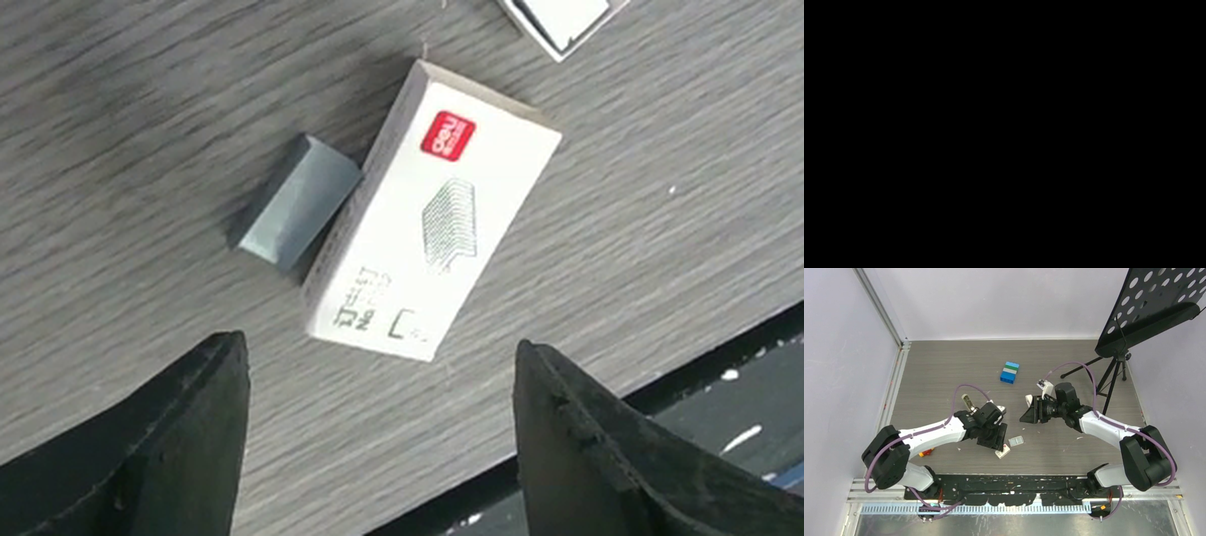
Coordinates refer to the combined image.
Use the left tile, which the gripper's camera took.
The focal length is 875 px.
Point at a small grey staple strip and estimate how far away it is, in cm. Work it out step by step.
Position in the image: (296, 201)
Opposite edges: (261, 255), (335, 149)
Apparent span = sqrt((335 - 261)^2 + (255 - 149)^2) = 129 px
Actual span: about 2.6 cm
Distance from the camera = focal length * actual span / apparent span = 875 * 2.6 / 129 = 17.6 cm
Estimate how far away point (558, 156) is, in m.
0.185
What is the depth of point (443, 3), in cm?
15.9
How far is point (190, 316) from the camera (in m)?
0.178
